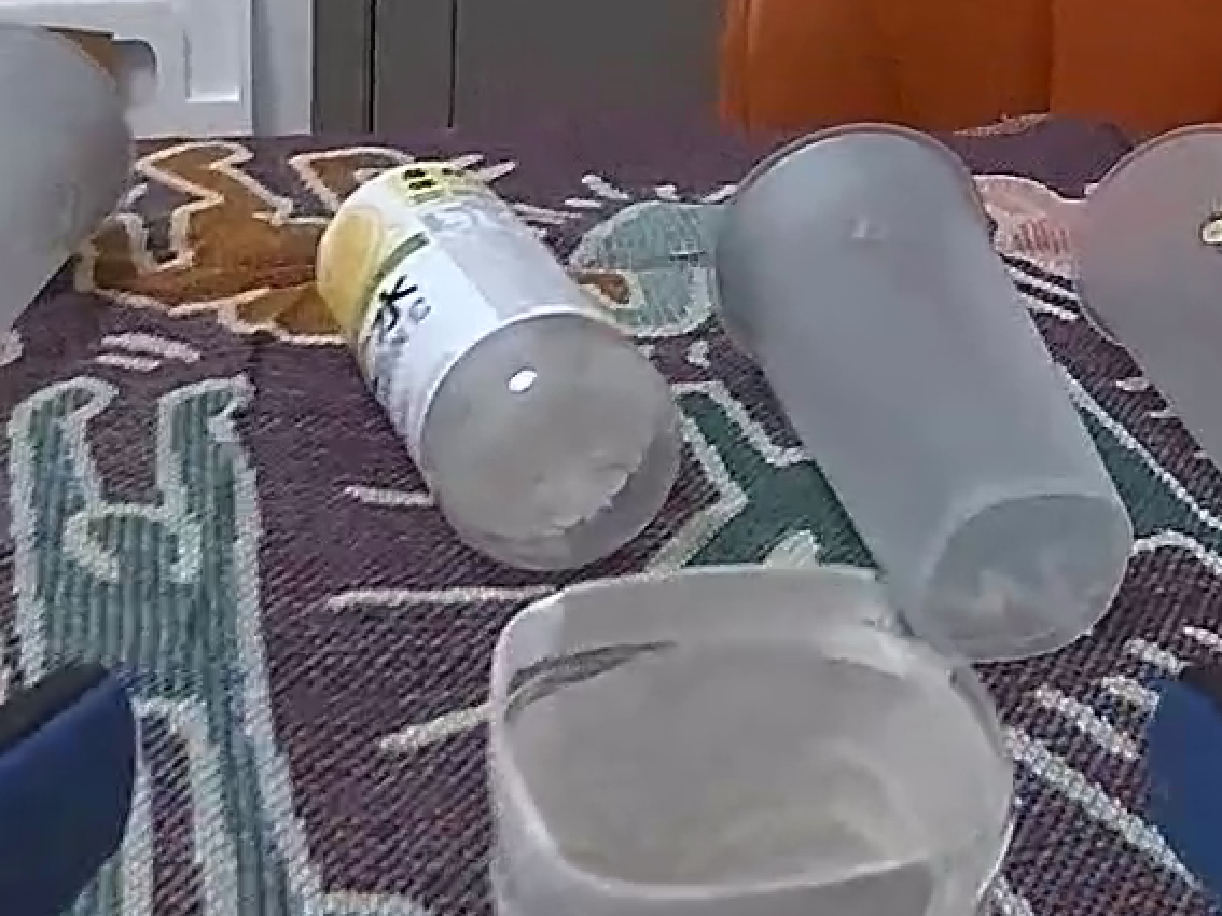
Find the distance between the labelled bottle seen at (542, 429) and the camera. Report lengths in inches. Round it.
~14 in
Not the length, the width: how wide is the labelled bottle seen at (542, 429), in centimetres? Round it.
~5 cm
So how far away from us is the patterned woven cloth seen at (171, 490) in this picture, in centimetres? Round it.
~39 cm
